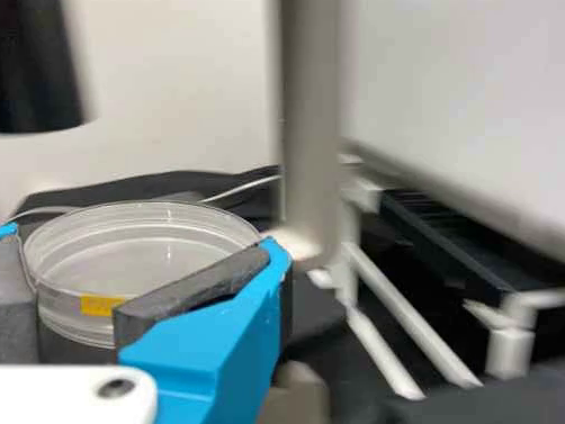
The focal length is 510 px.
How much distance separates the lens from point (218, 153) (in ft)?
2.874

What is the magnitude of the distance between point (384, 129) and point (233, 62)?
496 mm

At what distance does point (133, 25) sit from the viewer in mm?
779

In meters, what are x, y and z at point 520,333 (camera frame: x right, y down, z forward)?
(0.130, 0.067, 0.280)

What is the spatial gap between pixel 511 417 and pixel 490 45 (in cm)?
20.1

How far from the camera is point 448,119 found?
32.9 centimetres

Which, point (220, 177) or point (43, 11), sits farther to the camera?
point (220, 177)

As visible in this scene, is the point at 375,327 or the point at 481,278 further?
the point at 375,327

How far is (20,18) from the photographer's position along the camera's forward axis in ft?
0.497

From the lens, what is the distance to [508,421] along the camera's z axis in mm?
179

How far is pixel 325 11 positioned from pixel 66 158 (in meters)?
0.686

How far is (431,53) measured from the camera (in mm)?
337

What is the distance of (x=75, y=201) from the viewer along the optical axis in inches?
30.78

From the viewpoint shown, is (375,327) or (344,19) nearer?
(344,19)

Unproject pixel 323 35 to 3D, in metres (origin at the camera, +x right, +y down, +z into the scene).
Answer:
(0.019, -0.083, 0.239)

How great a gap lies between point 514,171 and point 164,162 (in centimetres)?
66.3

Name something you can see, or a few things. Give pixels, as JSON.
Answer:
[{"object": "dish", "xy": [141, 253]}]

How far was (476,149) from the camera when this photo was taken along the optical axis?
0.309 metres
